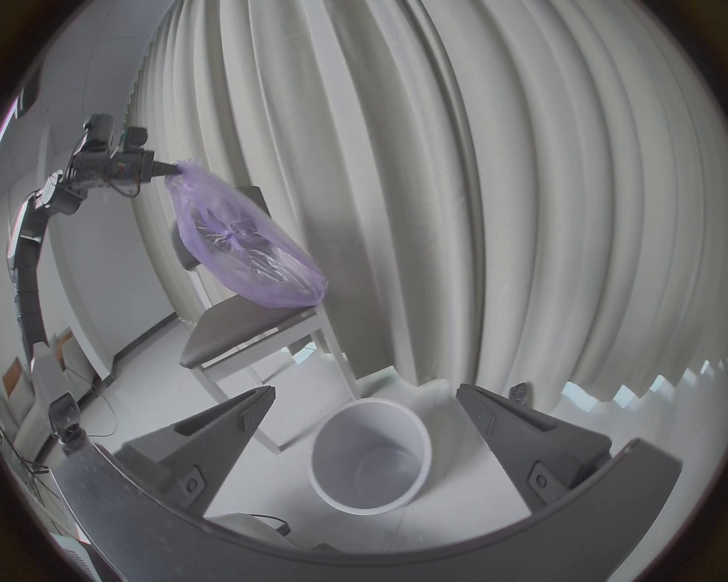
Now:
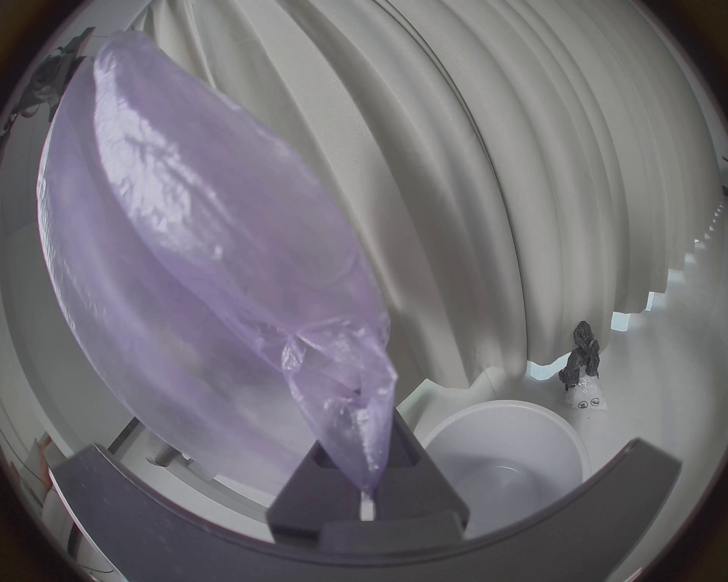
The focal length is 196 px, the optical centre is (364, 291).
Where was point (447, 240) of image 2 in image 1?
[426, 270]
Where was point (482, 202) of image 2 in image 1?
[452, 256]
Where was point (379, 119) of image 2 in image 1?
[391, 154]
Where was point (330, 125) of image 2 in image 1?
[352, 148]
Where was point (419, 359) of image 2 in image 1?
[388, 348]
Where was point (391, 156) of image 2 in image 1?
[391, 194]
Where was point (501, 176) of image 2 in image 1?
[486, 234]
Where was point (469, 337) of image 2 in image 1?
[426, 349]
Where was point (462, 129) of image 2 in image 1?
[452, 189]
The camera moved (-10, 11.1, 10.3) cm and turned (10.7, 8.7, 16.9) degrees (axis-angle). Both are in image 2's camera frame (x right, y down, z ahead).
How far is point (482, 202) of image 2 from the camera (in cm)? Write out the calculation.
Same point in image 1: (452, 256)
Lens distortion: too large to triangulate
Depth ≈ 27.7 cm
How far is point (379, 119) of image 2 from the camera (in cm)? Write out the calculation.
Same point in image 1: (391, 154)
Lens distortion: too large to triangulate
Depth ≈ 28.4 cm
